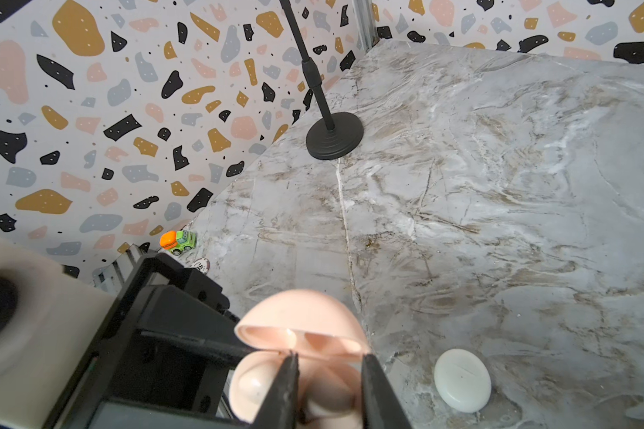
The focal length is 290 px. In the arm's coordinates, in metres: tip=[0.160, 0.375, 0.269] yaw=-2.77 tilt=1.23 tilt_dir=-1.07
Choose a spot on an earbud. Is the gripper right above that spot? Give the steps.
Earbud: pixel (327, 391)
Where the gripper would land: (329, 374)
Offset right in the picture ≈ -0.001 m
Offset up in the picture ≈ -0.004 m
Picture right, in the arm's axes = (cos(yaw), sin(yaw)) = (cos(-2.77), sin(-2.77)) = (-0.932, -0.363)
Picture up, in the arm's axes = (-sin(yaw), cos(yaw)) = (0.363, -0.932)
Move = offset right × picture right + offset up × picture up = -0.001 × (-0.932, -0.363) + (-0.004) × (0.363, -0.932) = (-0.001, 0.004) m
New position = tip + move = (0.160, 0.375) + (-0.001, 0.004) = (0.159, 0.379) m
Distance to move = √((-0.001)² + 0.004²) = 0.004 m
Lined up (within 0.02 m)? 0.004 < 0.02, so yes
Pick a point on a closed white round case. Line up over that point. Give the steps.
Closed white round case: pixel (463, 380)
Where the gripper would land: (329, 374)
Offset right in the picture ≈ 0.053 m
Offset up in the picture ≈ 0.043 m (as if seen from straight overhead; perspective puts the point's pixel below the landing spot)
Picture right, in the arm's axes = (cos(yaw), sin(yaw)) = (cos(-2.77), sin(-2.77)) = (-0.932, -0.363)
Picture up, in the arm's axes = (-sin(yaw), cos(yaw)) = (0.363, -0.932)
Move = offset right × picture right + offset up × picture up = 0.053 × (-0.932, -0.363) + 0.043 × (0.363, -0.932) = (-0.034, -0.059) m
New position = tip + move = (0.160, 0.375) + (-0.034, -0.059) = (0.126, 0.316) m
Distance to move = √((-0.034)² + (-0.059)²) = 0.068 m
Lined up before moving (within 0.02 m)? 0.068 ≥ 0.02, so no
